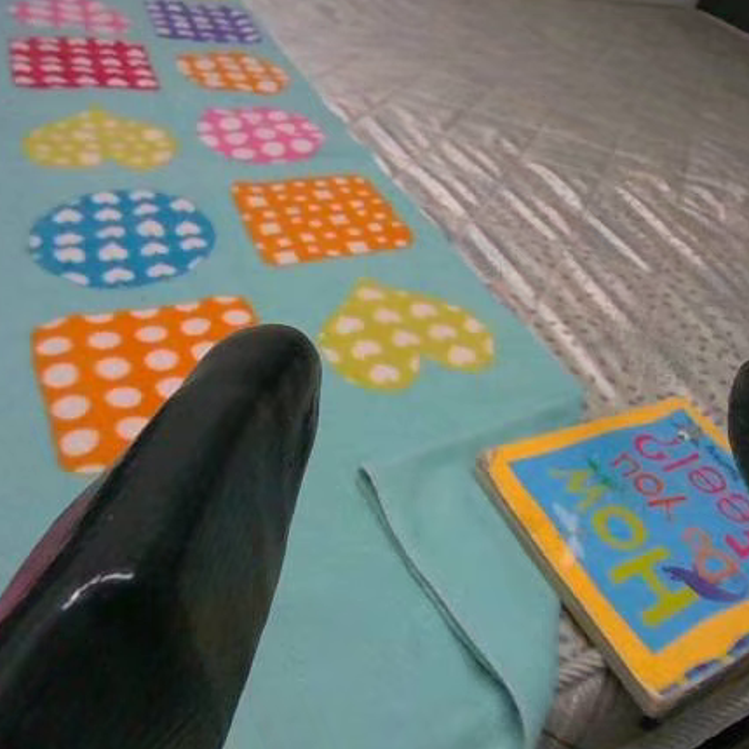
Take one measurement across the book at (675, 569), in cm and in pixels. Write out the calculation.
Physical size ≈ 16.5 cm
Opposite edges: (580, 425), (736, 660)
Apparent size = sqrt((736 - 580)^2 + (660 - 425)^2) = 282 px
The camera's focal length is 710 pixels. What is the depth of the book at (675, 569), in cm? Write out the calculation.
Depth = focal length * physical size / apparent size = 710 * 16.5 / 282 = 41.5 cm
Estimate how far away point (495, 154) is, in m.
0.815
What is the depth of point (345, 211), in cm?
64.1
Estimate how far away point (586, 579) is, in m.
0.372
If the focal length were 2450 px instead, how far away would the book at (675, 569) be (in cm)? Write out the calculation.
Depth = focal length * physical size / apparent size = 2450 * 16.5 / 282 = 143.4 cm
